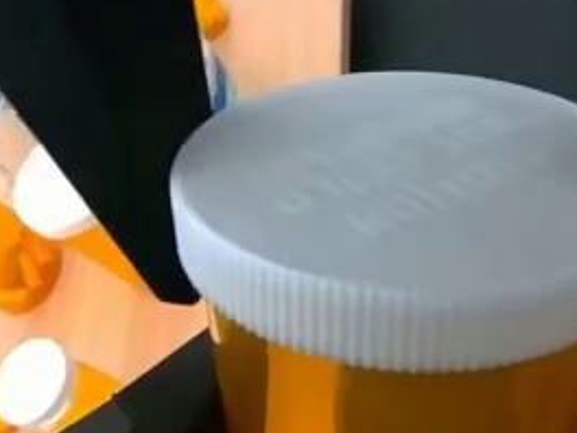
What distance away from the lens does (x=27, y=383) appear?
21.3 cm

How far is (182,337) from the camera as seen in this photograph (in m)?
0.273

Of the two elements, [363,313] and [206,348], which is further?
[206,348]

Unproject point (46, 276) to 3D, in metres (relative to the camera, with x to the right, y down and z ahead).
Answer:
(-0.104, 0.026, 0.309)

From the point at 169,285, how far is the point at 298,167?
2.2 cm

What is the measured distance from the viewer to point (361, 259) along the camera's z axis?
1.95 inches

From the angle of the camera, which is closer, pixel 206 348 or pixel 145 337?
pixel 206 348

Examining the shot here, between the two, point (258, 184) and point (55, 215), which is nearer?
point (258, 184)

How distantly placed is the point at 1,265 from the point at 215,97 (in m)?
0.112

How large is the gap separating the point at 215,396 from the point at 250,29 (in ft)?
0.937

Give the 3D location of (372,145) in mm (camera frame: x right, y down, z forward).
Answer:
(8, -6, 64)

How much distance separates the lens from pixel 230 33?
1.131 ft

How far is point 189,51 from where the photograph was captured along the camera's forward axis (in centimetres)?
6.5

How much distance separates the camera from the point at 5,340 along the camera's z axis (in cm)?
30.8

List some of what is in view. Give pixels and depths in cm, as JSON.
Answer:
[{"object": "white cap", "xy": [418, 213], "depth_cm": 5.4}]

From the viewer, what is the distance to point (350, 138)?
0.213 ft

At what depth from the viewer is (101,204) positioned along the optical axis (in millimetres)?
65

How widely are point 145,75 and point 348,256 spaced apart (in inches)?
0.97
